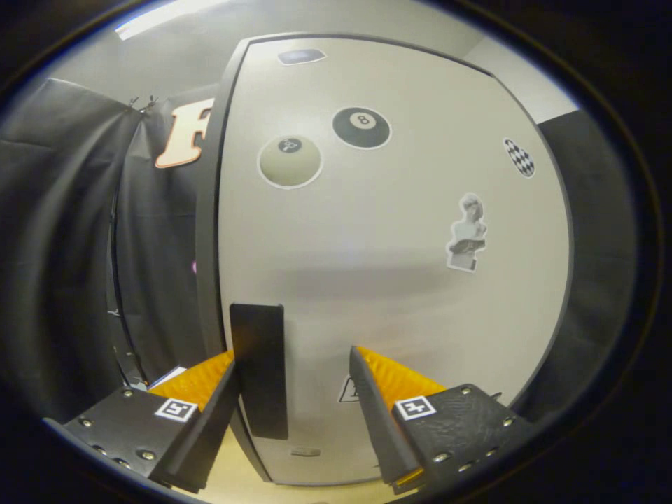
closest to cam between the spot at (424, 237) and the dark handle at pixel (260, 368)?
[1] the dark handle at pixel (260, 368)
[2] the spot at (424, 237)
[1]

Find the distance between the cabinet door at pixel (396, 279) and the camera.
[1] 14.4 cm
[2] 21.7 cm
[1]

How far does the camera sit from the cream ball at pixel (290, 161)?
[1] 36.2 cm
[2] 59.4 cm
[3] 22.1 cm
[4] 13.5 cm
[4]

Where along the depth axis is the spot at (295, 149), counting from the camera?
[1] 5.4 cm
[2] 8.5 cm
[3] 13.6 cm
[3]

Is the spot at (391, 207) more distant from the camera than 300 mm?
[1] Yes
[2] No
[2]

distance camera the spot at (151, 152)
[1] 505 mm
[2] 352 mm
[1]

